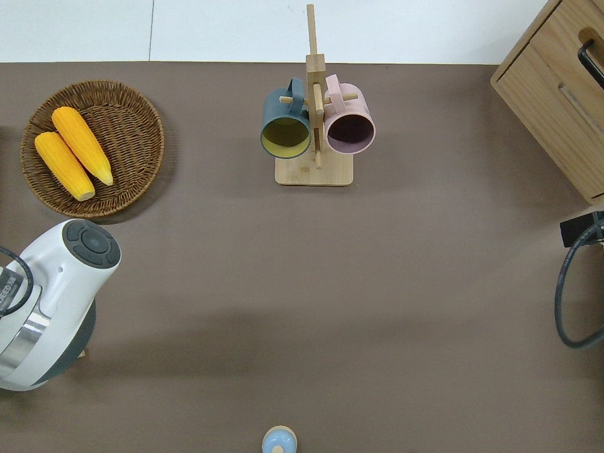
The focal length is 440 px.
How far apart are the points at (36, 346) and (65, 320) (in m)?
0.03
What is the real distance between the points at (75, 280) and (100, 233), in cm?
6.6
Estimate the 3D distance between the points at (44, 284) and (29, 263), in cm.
4.0
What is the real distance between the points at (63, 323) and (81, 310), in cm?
2.3
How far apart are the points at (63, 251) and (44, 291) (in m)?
0.04
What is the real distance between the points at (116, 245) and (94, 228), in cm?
3.0
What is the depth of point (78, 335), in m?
0.46
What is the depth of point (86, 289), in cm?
47.1
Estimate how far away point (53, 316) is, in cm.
44.3
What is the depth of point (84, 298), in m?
0.47
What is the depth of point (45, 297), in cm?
44.4
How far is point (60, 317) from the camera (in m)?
0.45
